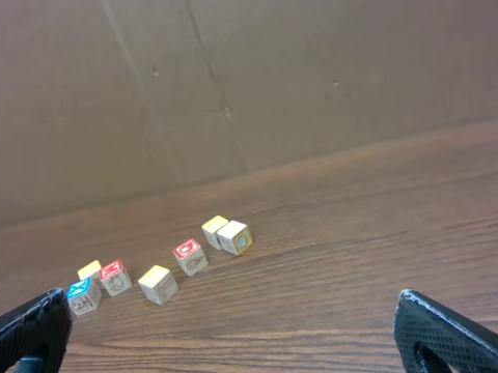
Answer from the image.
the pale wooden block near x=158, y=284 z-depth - 38.8 cm
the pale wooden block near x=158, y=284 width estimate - 4.0 cm
